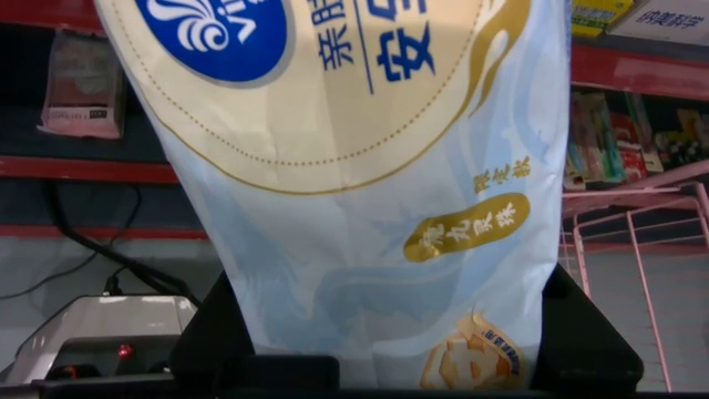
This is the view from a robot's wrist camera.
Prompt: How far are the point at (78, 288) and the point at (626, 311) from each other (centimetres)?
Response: I get 182.0 cm.

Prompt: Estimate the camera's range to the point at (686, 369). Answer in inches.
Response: I'd say 53.2 in.

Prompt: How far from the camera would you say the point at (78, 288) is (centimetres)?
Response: Looks like 101.4 cm.

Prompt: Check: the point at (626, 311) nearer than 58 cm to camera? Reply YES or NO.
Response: NO.

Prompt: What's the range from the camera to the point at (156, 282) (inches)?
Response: Depth: 41.8 in.

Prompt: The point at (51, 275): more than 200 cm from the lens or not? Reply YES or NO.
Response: NO.

